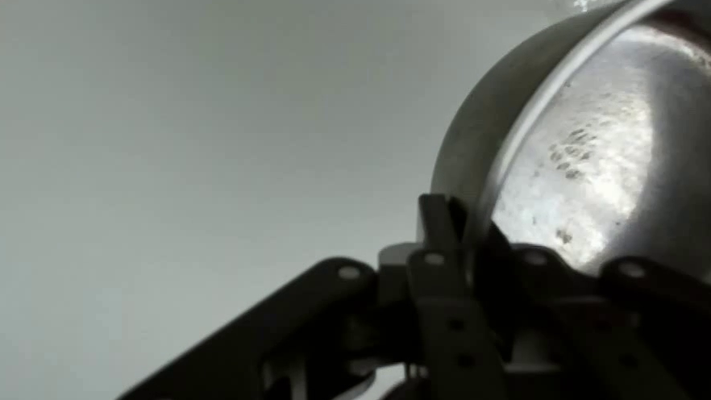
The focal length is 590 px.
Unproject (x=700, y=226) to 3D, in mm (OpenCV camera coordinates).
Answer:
(123, 9, 214)

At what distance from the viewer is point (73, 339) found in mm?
281

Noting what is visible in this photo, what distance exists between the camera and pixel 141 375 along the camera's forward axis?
0.943 ft

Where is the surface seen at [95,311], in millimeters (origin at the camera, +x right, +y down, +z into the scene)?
(-123, 53, 281)

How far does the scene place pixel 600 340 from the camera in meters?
0.095

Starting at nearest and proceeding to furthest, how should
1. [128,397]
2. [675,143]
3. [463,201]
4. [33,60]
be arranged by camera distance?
[128,397]
[463,201]
[675,143]
[33,60]

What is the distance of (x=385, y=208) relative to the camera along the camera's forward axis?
296mm

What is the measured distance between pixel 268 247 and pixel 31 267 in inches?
4.31

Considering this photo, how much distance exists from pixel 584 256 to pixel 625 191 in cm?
2.7

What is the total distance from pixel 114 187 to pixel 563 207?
198mm

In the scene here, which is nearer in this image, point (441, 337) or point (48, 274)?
point (441, 337)

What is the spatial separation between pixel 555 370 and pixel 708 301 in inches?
1.46

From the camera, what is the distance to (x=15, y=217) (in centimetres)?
27.2

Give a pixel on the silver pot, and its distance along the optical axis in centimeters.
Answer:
(654, 141), 20.6 centimeters

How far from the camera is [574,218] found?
21.1cm

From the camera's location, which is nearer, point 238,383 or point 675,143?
point 238,383

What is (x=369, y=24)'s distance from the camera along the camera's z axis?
11.17 inches

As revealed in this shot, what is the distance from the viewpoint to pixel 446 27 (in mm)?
290
